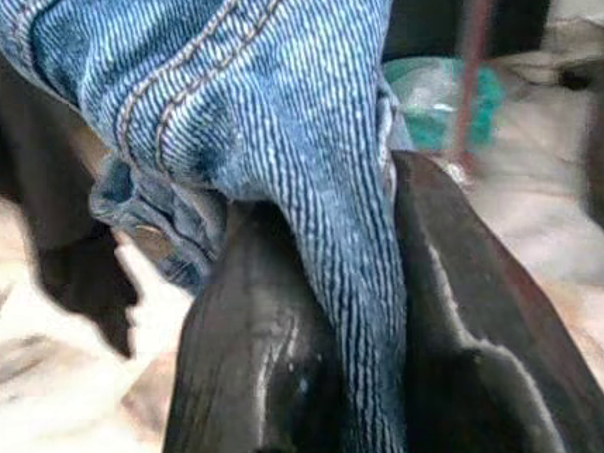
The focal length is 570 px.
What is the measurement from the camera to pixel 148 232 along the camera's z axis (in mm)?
136

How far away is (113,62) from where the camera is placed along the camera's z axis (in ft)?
0.268

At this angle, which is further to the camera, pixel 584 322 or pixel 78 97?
pixel 584 322

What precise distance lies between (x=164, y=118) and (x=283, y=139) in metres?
0.020

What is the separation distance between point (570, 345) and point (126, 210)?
104mm

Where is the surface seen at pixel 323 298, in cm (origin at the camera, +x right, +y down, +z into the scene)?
(0.2, 0.8, 6.1)

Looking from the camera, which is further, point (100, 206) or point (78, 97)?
point (100, 206)

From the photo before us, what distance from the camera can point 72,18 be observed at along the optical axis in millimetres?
86

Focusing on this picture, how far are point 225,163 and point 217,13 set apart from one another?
0.024 meters

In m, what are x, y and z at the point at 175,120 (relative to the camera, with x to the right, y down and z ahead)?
(-0.017, -0.014, 0.075)

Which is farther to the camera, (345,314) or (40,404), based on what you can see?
(40,404)

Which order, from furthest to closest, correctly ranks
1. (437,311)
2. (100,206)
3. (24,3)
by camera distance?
(100,206) > (24,3) > (437,311)

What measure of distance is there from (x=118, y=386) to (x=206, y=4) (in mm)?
913

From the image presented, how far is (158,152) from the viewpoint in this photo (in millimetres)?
77

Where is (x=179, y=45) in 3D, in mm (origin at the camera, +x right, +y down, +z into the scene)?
(-18, -27, 81)

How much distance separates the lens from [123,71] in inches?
3.22

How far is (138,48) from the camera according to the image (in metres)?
0.081

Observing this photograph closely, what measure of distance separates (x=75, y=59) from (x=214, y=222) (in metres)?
0.034

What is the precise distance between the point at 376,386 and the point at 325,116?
3.2cm

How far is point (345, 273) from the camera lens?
0.061m

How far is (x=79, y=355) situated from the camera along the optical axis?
3.108 ft

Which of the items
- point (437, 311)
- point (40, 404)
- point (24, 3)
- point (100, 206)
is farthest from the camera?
point (40, 404)

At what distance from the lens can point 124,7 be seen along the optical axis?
84 mm
